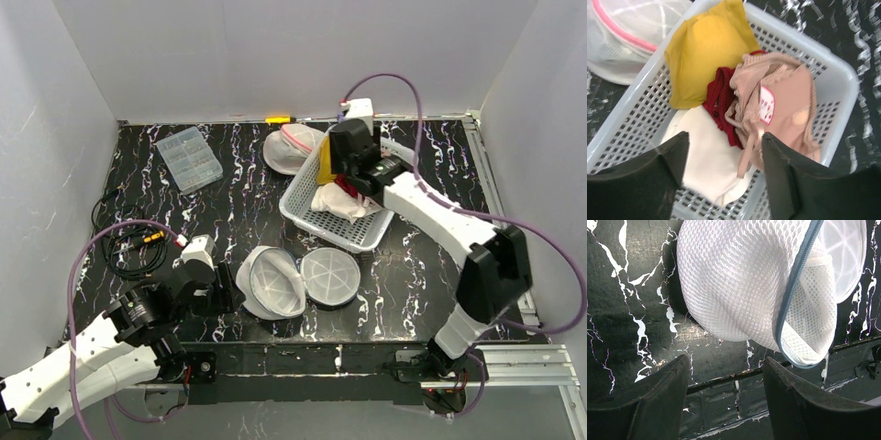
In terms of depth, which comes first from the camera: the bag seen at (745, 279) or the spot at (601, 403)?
The spot at (601, 403).

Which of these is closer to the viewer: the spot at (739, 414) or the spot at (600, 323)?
The spot at (600, 323).

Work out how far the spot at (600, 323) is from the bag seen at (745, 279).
15.1 cm.

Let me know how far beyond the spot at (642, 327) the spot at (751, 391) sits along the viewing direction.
8.1 cm.

